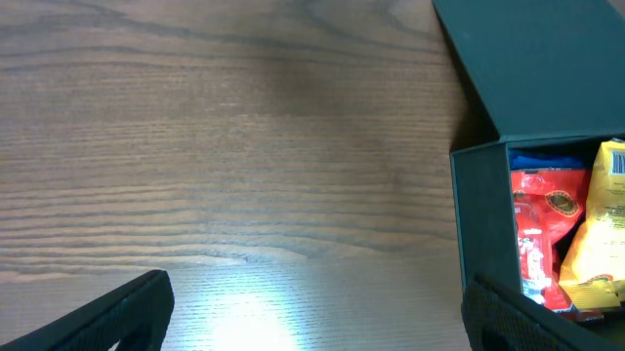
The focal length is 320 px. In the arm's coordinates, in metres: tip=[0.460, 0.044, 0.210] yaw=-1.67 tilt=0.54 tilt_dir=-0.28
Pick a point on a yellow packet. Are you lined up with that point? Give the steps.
Yellow packet: pixel (593, 264)
Going straight down, the gripper lands at: (289, 226)
Offset right in the picture: about 0.273 m
Offset up in the picture: about -0.030 m
Picture right, in the arm's axes = (cos(yaw), sin(yaw)) = (cos(-1.67), sin(-1.67)) = (-0.099, -0.995)
Picture up, in the arm's axes = (-sin(yaw), cos(yaw)) = (0.995, -0.099)
Move = offset right * picture right + offset up * picture up = 0.273 * (-0.099, -0.995) + (-0.030) * (0.995, -0.099) = (-0.057, -0.269) m
New position = tip + move = (0.460, 0.044) + (-0.057, -0.269) = (0.403, -0.225) m
Length of the move = sqrt((-0.057)^2 + (-0.269)^2) = 0.275 m
Lined up (within 0.02 m)? 0.275 >= 0.02, so no
